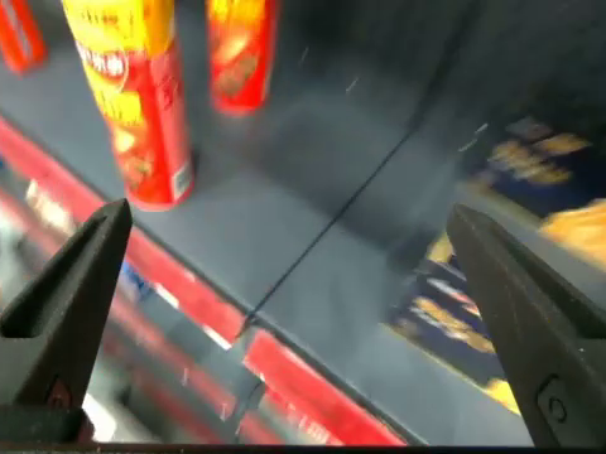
(1) Estimate the camera's range to the surface at (306, 344). In metres, please.
Solution: Its depth is about 0.330 m.
(2) How far is the surface at (149, 226) from where the picture was taken in metres?
Solution: About 0.363 m.
(3) please estimate depth for the surface at (264, 38)
In metres, please.
Solution: Roughly 0.390 m from the viewpoint.
(4) How much is the distance from the surface at (433, 101) to the surface at (149, 226) in metres?
Solution: It comes to 0.324 m.
(5) The surface at (433, 101) and the surface at (90, 196): which of them is farther from the lens?
Solution: Probably the surface at (433, 101).
(6) Please compute the straight-line distance between the surface at (341, 245) and the surface at (264, 38). In metres, please.
Solution: roughly 0.210 m
(7) What's the z-distance of the surface at (341, 245) from the camera in metres?
Solution: Roughly 0.383 m from the viewpoint.
(8) Give the depth of the surface at (463, 391) relative to the camera. In metres, please.
Solution: It's about 0.332 m away.
